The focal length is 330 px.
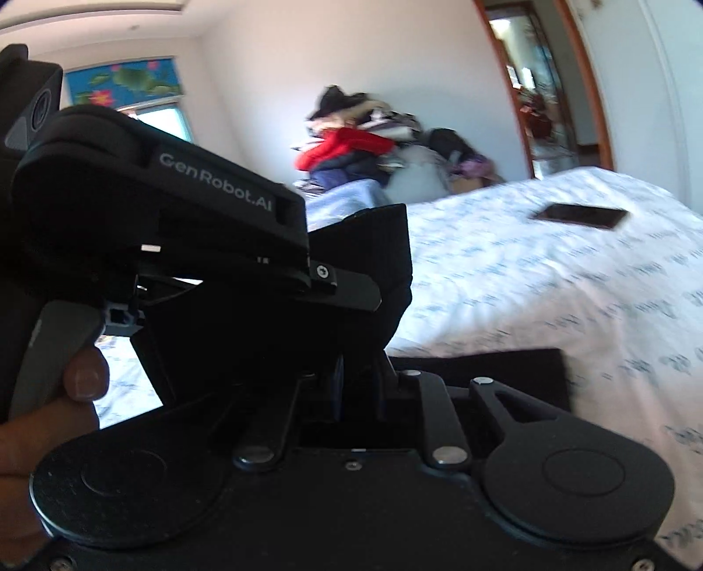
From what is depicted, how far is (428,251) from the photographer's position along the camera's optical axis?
476mm

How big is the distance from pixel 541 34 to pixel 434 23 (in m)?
2.050

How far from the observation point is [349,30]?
2146 millimetres

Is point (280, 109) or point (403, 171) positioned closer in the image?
point (403, 171)

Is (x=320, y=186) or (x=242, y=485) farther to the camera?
(x=320, y=186)

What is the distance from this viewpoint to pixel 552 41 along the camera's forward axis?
2.500 meters

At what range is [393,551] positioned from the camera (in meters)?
0.036

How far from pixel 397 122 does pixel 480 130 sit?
2.222 feet

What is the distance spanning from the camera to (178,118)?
255.8cm

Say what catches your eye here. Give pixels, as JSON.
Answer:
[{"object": "window", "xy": [162, 123]}]

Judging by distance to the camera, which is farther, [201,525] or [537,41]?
[537,41]

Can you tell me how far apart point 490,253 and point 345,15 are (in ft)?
9.269

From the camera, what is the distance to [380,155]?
2.134 m

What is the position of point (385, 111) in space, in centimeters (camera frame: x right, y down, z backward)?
(23.5, -127.8, -215.0)

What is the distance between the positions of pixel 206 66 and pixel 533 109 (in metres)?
4.217

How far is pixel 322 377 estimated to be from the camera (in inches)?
3.83

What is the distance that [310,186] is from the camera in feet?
7.169

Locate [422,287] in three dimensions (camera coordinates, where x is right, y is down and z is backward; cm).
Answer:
(8.2, 0.2, -38.2)
